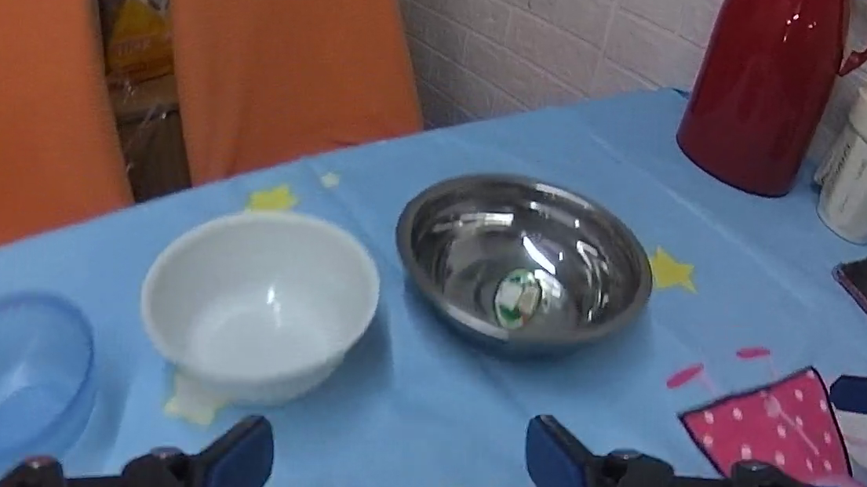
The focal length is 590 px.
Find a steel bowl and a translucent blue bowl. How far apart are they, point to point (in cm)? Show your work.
Steel bowl: pixel (524, 265), depth: about 35.8 cm
Translucent blue bowl: pixel (6, 376), depth: about 25.8 cm
Offset in the image plane: about 29.7 cm
Depth offset = 35.8 - 25.8 = 10.0 cm
Total distance = sqrt(offset in the image plane^2 + depth offset^2) = sqrt(29.7^2 + 10.0^2) = 31.3 cm
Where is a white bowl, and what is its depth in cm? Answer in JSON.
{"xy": [261, 306], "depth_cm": 31.9}
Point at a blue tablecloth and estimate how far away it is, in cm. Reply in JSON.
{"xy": [481, 414], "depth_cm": 28.9}
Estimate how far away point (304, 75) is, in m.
0.83
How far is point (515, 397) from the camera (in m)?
0.30
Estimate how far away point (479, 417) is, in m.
0.29
